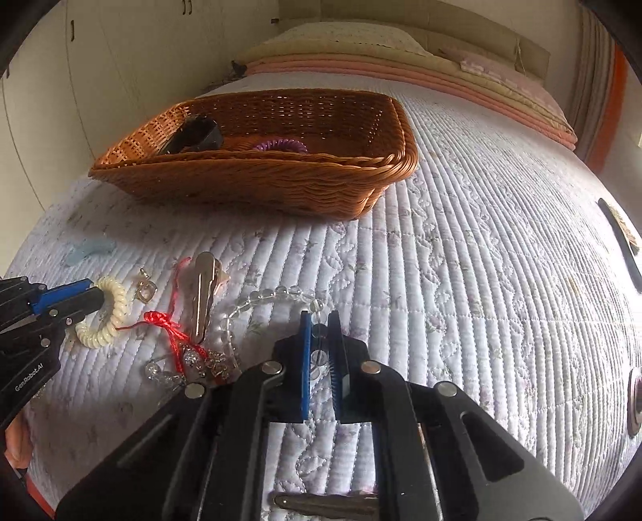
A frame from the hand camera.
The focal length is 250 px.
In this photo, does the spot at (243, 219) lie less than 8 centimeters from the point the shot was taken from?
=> No
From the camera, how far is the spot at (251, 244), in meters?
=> 0.164 meters
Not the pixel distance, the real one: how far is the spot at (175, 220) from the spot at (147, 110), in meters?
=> 1.370 meters
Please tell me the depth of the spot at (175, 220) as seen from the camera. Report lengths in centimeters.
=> 18.1 centimeters
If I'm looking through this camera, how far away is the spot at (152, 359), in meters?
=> 0.110 meters
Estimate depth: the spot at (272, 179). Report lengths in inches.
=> 5.2 inches
